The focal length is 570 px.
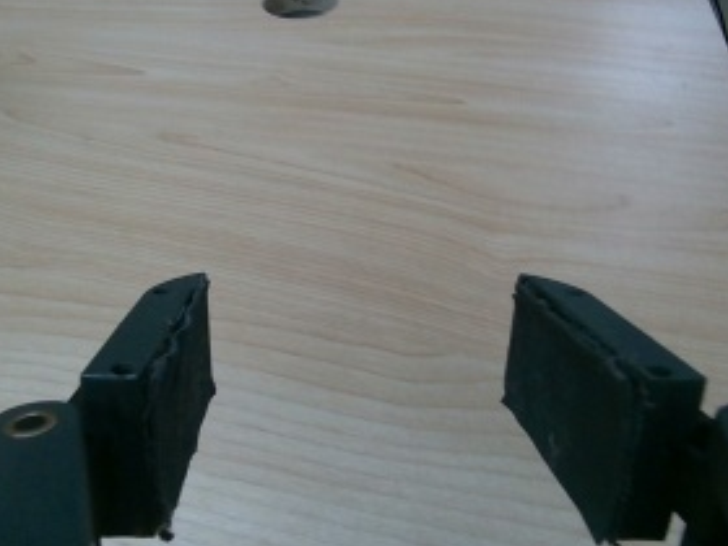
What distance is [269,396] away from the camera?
178 millimetres

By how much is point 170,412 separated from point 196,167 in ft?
0.645

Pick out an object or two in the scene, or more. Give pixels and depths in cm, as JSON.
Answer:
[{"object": "grommet", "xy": [300, 1], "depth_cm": 36.5}]

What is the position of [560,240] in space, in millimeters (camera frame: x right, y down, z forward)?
(76, -13, 228)

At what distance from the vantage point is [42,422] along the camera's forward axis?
0.064 m

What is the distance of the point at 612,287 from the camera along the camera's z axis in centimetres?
21.3

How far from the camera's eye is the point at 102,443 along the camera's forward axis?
68mm

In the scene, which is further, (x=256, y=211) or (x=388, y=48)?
(x=388, y=48)

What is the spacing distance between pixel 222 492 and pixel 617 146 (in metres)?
0.225

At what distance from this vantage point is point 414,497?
0.160 meters

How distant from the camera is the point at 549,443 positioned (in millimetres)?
90

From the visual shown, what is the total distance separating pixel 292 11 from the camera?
0.355 metres

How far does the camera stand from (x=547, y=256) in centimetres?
22.2

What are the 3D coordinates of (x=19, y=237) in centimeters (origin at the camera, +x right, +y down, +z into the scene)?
(-14.3, -1.5, 22.2)

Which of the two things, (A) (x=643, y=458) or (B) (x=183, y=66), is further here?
(B) (x=183, y=66)

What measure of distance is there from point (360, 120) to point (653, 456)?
0.231m

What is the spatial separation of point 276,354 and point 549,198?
133 mm

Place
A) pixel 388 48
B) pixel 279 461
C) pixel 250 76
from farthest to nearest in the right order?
pixel 388 48
pixel 250 76
pixel 279 461
